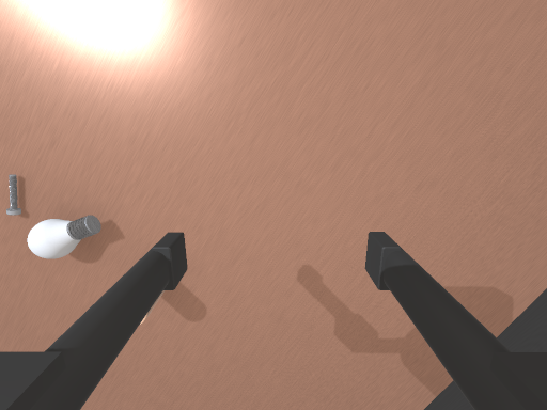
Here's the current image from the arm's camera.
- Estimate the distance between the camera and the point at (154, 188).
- ~9.3 inches
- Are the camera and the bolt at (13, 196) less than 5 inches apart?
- No
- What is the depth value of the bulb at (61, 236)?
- ~8.5 inches
